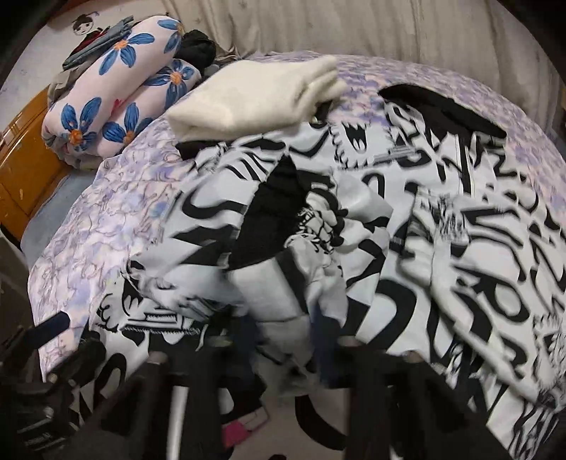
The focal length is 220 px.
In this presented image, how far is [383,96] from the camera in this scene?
0.302m

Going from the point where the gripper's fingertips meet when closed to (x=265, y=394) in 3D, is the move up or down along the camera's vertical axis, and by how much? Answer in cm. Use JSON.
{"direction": "down", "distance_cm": 6.9}

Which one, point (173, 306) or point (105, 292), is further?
point (105, 292)

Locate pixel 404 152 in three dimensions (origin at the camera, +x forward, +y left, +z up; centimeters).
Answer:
(22.9, -15.4, 11.7)

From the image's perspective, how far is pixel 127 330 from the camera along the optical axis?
6.19 inches

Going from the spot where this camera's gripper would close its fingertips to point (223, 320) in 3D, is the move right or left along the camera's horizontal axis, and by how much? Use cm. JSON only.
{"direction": "left", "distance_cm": 4.7}

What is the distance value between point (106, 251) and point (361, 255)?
0.335 m

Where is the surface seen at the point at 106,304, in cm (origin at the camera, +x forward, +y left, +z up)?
(16.8, 19.0, -6.5)

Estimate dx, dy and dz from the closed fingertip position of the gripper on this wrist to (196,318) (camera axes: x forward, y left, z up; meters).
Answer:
(0.021, 0.068, -0.021)

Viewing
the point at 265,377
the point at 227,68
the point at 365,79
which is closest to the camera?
the point at 265,377

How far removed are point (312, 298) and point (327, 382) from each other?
4.1cm

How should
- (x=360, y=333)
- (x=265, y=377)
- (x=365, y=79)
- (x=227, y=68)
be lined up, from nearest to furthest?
(x=265, y=377) → (x=360, y=333) → (x=227, y=68) → (x=365, y=79)

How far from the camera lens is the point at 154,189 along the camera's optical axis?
0.303 m

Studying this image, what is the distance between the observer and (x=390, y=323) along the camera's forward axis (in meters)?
0.146

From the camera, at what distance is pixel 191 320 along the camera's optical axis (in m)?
0.162

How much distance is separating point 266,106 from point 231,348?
0.282 m

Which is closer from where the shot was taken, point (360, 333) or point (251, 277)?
point (251, 277)

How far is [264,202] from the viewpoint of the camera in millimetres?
120

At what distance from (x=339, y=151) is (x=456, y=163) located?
167 mm

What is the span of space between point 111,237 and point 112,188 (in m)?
0.184

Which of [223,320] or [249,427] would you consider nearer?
[249,427]

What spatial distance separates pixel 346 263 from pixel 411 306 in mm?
68

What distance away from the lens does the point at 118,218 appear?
0.283 m

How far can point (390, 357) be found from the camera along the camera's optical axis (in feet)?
0.218

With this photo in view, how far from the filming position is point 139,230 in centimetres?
25.5

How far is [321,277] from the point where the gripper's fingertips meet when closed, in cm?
3.7

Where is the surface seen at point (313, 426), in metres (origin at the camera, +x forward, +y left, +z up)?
(0.108, -0.020, -0.125)
